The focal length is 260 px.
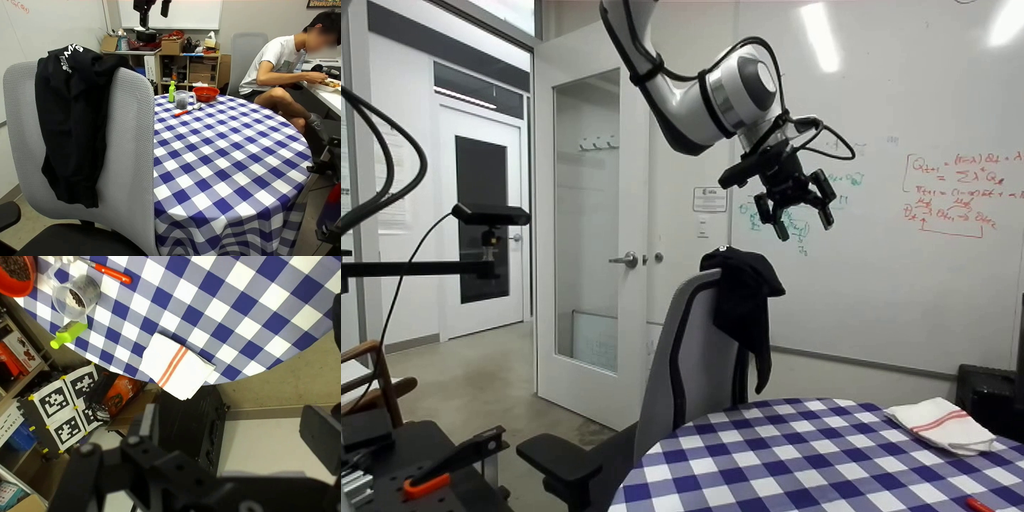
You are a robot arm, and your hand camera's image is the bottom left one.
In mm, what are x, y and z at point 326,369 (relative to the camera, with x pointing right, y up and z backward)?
(827, 78, -1358)

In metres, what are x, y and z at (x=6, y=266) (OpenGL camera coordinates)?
(-0.402, 0.289, -0.654)

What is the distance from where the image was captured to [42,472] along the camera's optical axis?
196.0 cm

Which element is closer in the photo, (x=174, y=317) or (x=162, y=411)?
(x=174, y=317)

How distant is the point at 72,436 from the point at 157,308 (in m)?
1.592

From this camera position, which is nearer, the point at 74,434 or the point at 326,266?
the point at 326,266

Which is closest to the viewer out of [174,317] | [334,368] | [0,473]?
[174,317]

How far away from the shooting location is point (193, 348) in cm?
66.0

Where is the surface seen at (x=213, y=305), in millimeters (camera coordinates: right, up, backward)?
(94, 171, -569)

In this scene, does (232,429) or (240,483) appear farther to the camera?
(232,429)

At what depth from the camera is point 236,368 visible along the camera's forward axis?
0.657m

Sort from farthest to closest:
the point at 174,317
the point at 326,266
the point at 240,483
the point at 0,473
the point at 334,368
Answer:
1. the point at 0,473
2. the point at 334,368
3. the point at 174,317
4. the point at 326,266
5. the point at 240,483

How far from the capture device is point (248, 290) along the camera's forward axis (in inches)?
20.65

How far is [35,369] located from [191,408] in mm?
1129

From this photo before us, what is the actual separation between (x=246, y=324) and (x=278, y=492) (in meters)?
0.532

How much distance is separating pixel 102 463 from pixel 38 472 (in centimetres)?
218.6

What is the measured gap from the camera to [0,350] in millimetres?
1640

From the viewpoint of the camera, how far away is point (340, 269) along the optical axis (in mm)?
448

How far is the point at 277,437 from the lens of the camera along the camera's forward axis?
1.516 metres

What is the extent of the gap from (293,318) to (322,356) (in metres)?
0.941

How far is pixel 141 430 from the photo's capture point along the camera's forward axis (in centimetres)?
12.7

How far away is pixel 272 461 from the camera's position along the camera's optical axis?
4.646 ft
